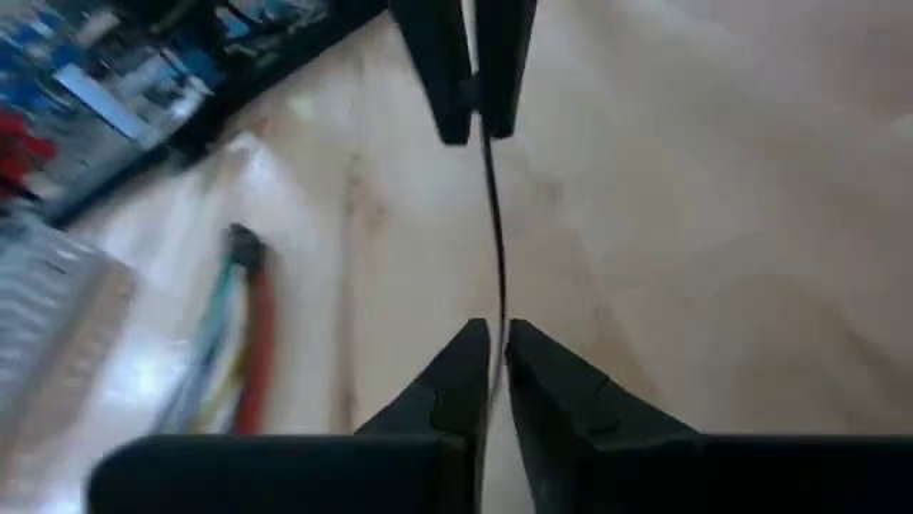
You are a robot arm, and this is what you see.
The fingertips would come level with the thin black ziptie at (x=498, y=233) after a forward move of 7.4 centimeters.
